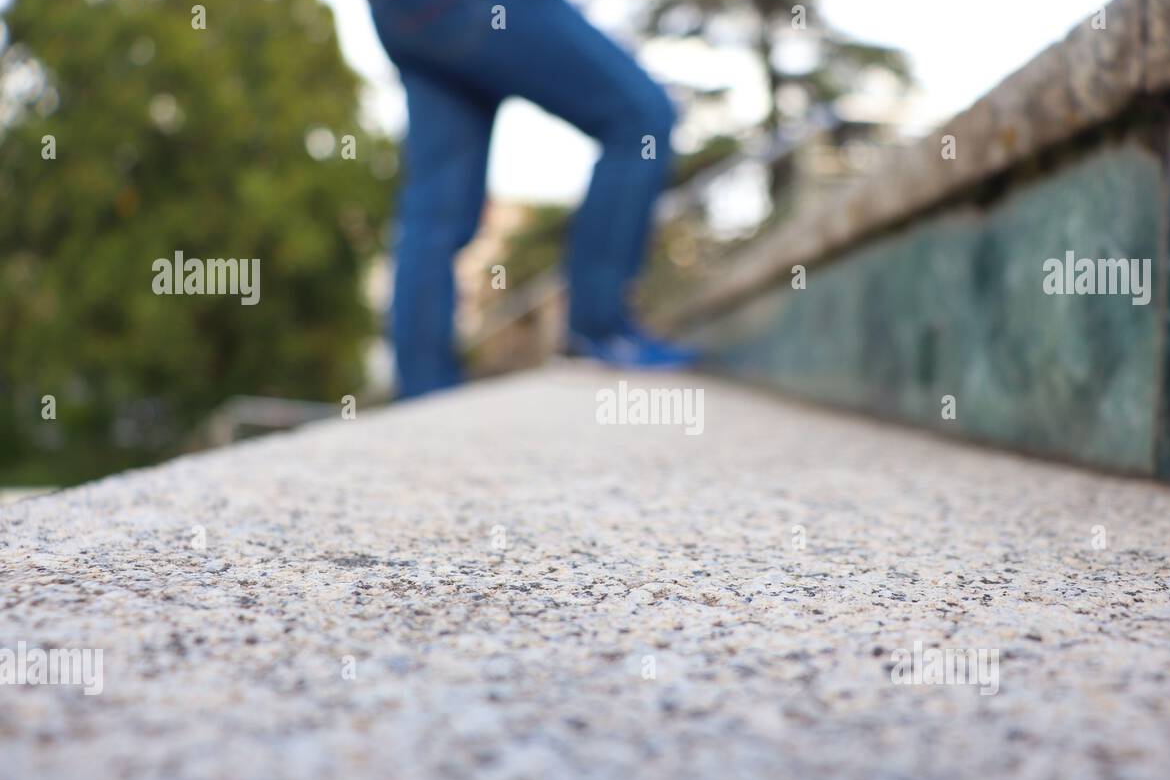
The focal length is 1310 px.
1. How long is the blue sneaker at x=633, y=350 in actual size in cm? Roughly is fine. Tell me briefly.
Around 27 cm long.
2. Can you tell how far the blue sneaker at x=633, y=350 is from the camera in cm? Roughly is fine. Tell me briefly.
Looks like 270 cm.
